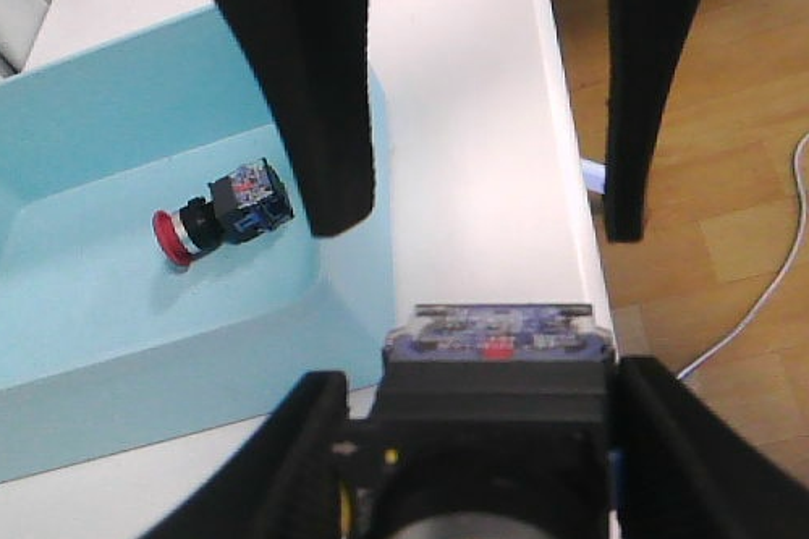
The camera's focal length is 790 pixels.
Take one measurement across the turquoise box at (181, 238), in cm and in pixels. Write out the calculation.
Physical size ≈ 24.8 cm
Opposite edges: (172, 21), (190, 430)
Size in pixels = √((190 - 172)² + (430 - 21)²) = 409 px
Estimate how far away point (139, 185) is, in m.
0.561
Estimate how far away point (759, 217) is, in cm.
124.7
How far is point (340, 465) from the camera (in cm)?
9.6
